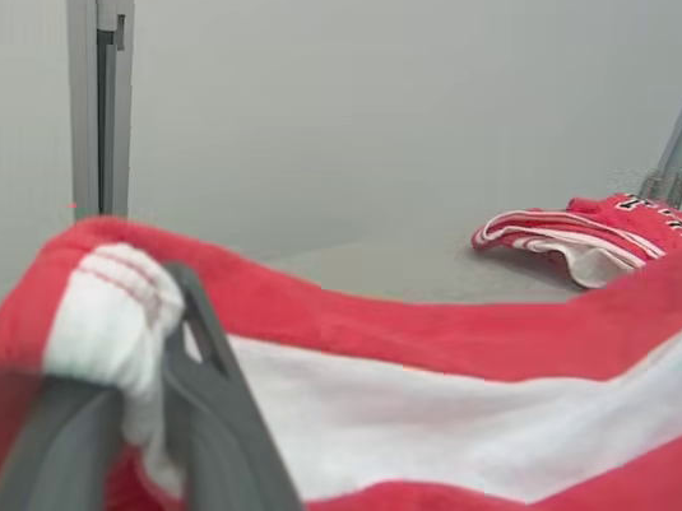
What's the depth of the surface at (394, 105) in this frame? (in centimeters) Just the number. 85.7
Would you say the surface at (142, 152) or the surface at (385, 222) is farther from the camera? surface at (385, 222)
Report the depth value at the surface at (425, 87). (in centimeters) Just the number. 87.4
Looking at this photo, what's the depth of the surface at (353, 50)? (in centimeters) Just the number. 77.1
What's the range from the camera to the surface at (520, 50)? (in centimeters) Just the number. 95.5
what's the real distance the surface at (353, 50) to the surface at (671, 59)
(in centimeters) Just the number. 66.9
